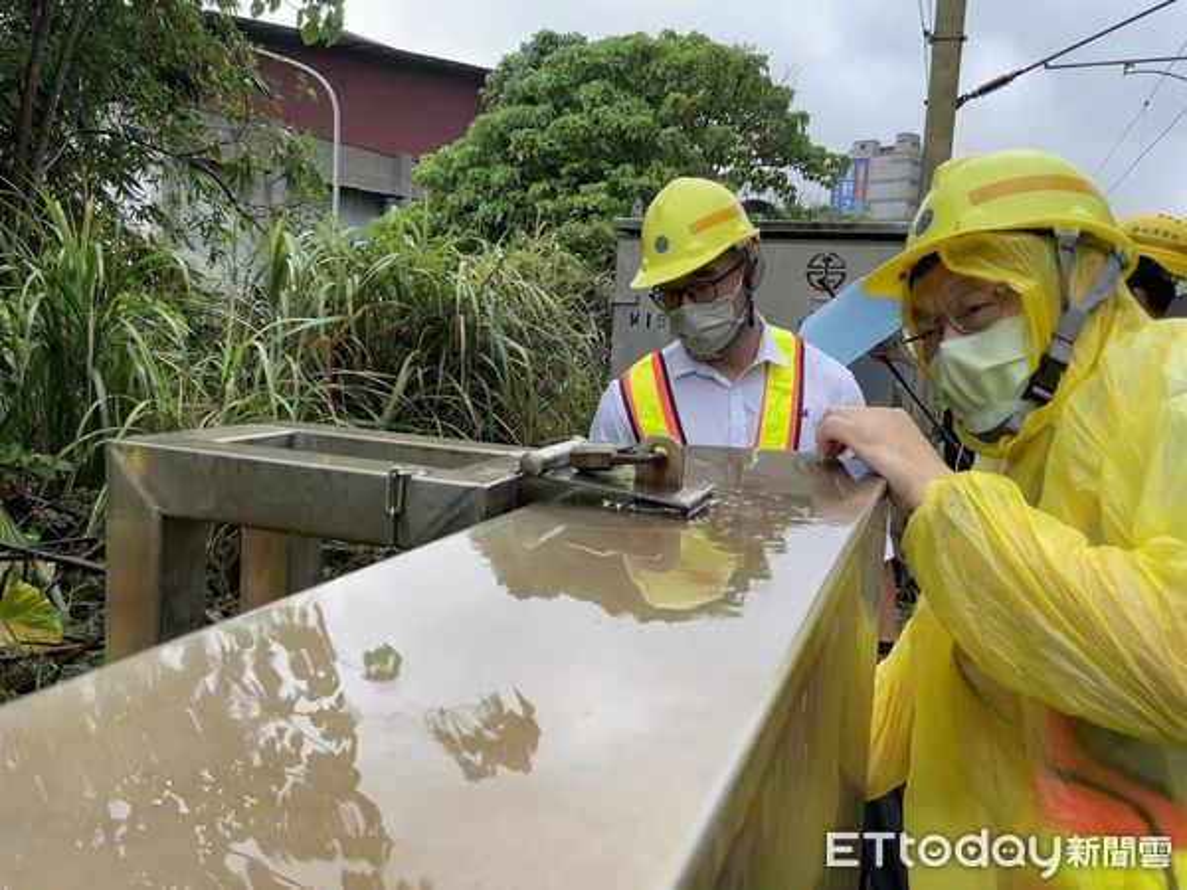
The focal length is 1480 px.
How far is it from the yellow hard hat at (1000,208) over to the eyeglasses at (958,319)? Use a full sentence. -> The yellow hard hat at (1000,208) and the eyeglasses at (958,319) sit about 0.14 metres from each other.
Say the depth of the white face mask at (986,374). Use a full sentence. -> From the viewpoint of this photo, the white face mask at (986,374) is 1.72 metres away.
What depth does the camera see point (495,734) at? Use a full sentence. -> The camera sees point (495,734) at a depth of 1.05 metres.
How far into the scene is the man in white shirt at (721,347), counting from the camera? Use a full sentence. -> The z-distance from the camera to the man in white shirt at (721,347) is 2.55 metres.
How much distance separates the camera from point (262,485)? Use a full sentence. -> From the look of it, point (262,485) is 1.50 metres from the camera.
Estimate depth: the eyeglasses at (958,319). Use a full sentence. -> The photo places the eyeglasses at (958,319) at a depth of 1.75 metres.
